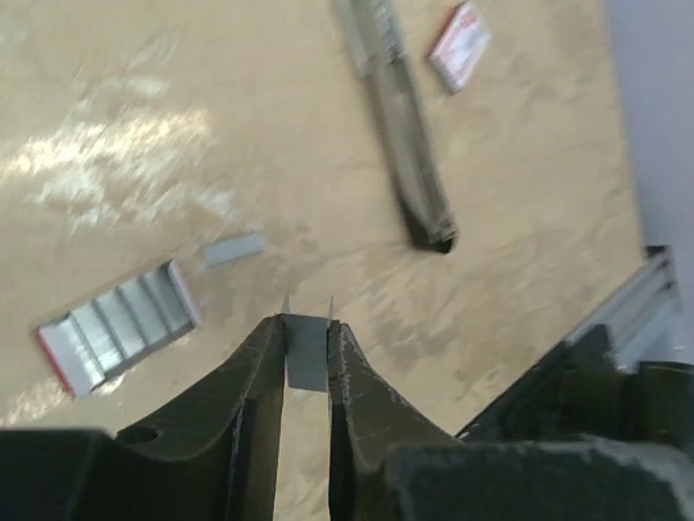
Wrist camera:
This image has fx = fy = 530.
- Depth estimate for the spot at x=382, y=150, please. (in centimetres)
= 38.2
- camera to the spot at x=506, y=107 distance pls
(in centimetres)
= 48.0
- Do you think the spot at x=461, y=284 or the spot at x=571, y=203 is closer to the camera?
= spot at x=461, y=284
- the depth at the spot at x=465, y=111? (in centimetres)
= 44.1
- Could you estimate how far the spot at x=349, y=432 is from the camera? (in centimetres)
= 7.5
